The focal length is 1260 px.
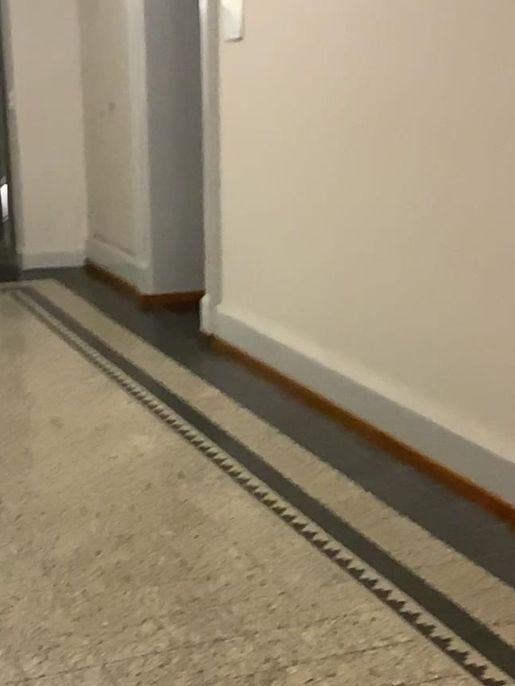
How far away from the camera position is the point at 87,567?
12.1 ft

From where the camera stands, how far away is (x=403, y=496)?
424 centimetres

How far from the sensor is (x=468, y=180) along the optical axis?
4327 mm

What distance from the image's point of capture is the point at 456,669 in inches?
121

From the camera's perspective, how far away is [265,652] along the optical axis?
3191 mm

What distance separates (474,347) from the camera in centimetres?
438

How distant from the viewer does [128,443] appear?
4819 mm

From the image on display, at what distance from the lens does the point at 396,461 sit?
4.63 meters

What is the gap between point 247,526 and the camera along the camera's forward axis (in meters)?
4.00
